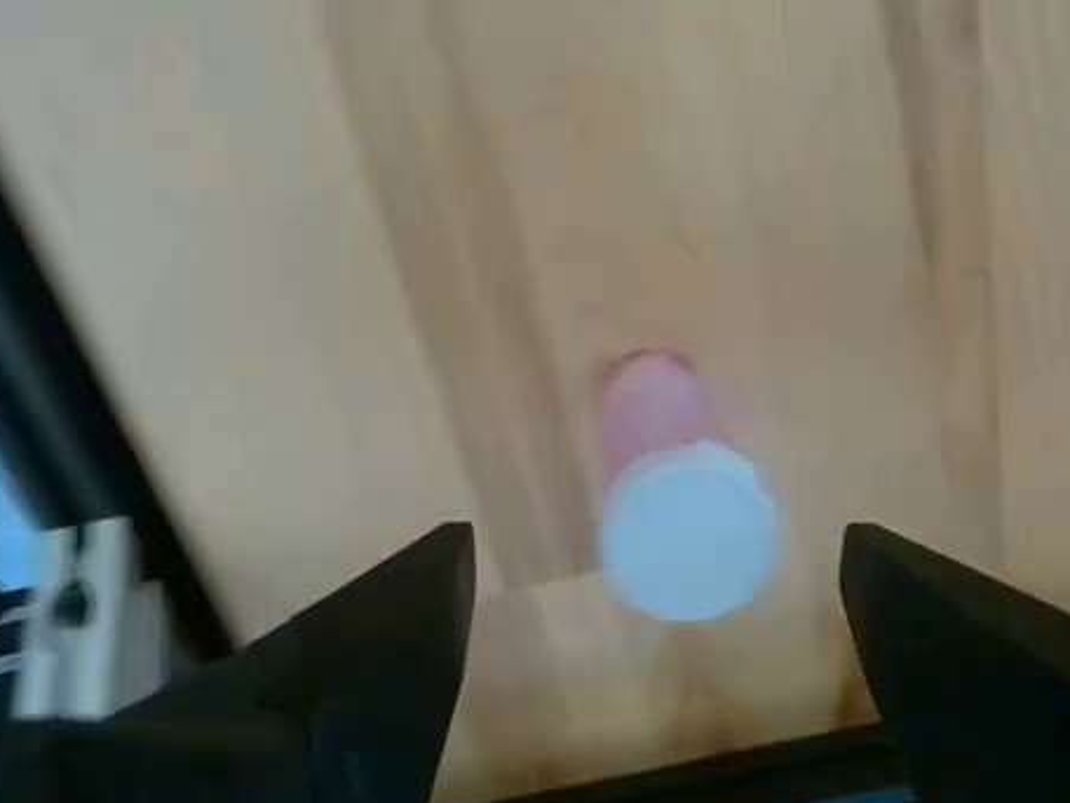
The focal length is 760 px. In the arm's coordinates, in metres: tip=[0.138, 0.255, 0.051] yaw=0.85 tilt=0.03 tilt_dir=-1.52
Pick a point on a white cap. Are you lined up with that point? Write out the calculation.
White cap: at (688, 536)
Spot straight below the gripper: (679, 543)
Gap right in the image ≈ 0.002 m
Gap up in the image ≈ 0.001 m
Image right, in the arm's axes = (cos(yaw), sin(yaw)) = (cos(0.85), sin(0.85)) = (0.660, 0.751)
Image up, in the arm's axes = (-sin(yaw), cos(yaw)) = (-0.751, 0.660)
Move = gap right × image right + gap up × image up = 0.002 × (0.660, 0.751) + 0.001 × (-0.751, 0.660) = (0.001, 0.002) m
Goal = tip + move = (0.138, 0.255) + (0.001, 0.002) = (0.139, 0.257) m
Distance to move = √(0.001² + 0.002²) = 0.002 m
Lined up (within 0.02 m)? 0.002 < 0.02, so yes
